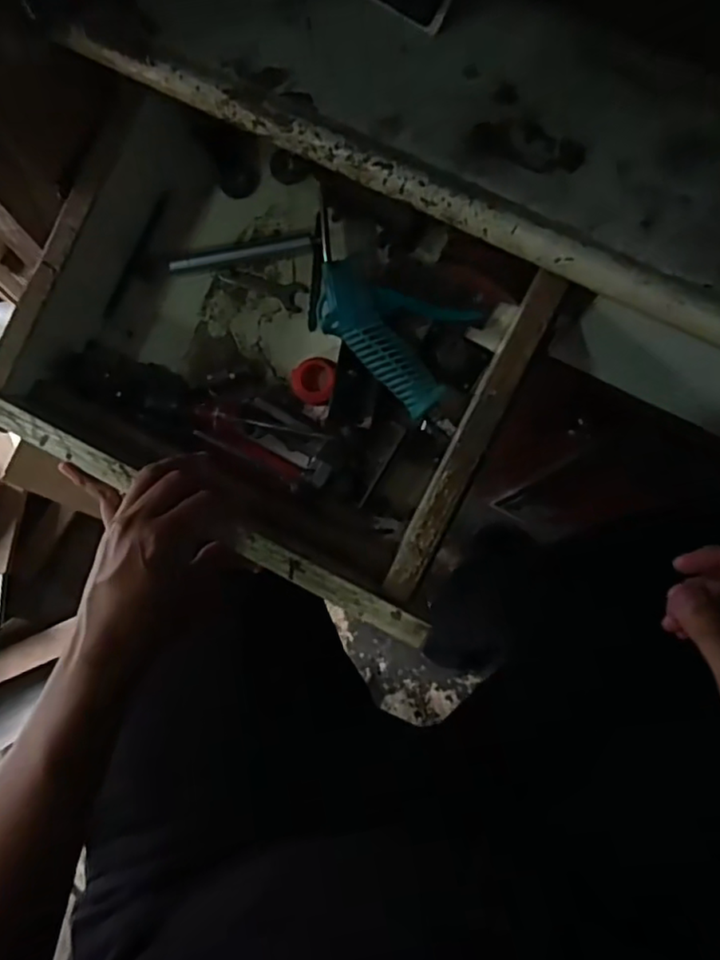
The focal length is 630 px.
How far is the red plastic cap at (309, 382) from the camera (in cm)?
51.6
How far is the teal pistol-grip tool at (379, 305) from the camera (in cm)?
49.5
